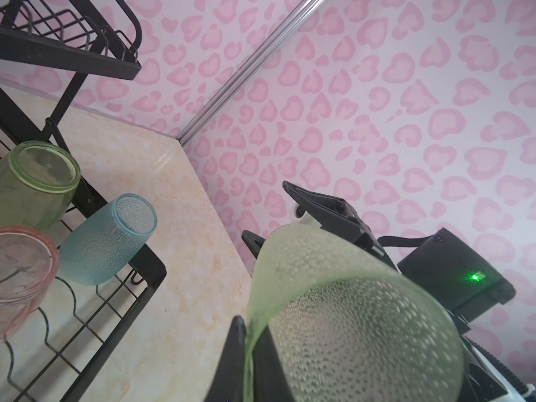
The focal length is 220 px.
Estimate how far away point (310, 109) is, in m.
0.657
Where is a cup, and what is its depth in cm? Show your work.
Position in the image: (105, 242)
Opposite edges: (87, 219), (127, 262)
Apparent size = sqrt((127 - 87)^2 + (262 - 219)^2) = 59 px
Actual size ≈ 6.9 cm
Depth = focal length * actual size / apparent size = 220 * 6.9 / 59 = 25.7 cm
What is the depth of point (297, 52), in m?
0.663
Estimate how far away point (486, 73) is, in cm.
50.2
